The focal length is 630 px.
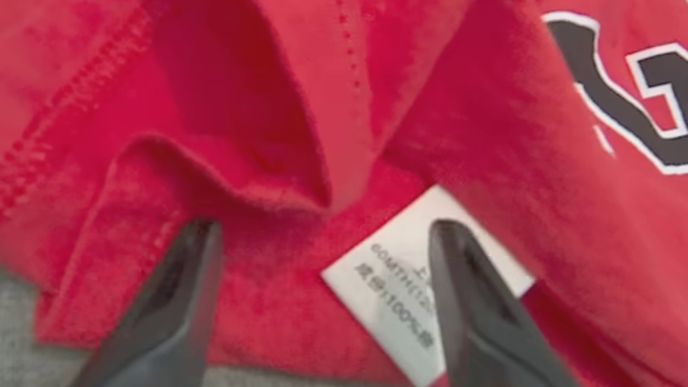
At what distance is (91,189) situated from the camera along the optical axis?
0.295 feet

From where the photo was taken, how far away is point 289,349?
9.4cm

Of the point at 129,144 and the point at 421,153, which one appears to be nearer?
the point at 129,144

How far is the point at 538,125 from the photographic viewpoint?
112 millimetres

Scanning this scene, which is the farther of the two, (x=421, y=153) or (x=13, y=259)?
(x=421, y=153)

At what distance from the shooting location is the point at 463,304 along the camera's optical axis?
0.085 metres

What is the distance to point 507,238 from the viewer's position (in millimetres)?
117

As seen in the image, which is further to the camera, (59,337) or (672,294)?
(672,294)

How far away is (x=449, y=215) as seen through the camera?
117 mm

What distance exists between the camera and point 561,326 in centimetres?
12.2

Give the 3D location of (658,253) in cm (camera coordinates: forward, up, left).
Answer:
(13.3, -1.3, -6.5)

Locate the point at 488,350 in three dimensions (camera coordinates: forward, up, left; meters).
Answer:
(0.078, -0.019, -0.018)

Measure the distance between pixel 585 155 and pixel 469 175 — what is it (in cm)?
2.0

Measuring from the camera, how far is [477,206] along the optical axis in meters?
0.118

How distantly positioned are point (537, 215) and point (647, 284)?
24mm

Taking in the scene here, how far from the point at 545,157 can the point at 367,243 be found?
35 millimetres

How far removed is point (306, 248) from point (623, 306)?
59 mm

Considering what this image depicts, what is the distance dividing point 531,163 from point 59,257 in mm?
80

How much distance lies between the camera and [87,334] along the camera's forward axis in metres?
0.081

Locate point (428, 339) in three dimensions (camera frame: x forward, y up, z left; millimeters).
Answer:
(104, -24, -14)

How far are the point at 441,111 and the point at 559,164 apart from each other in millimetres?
23
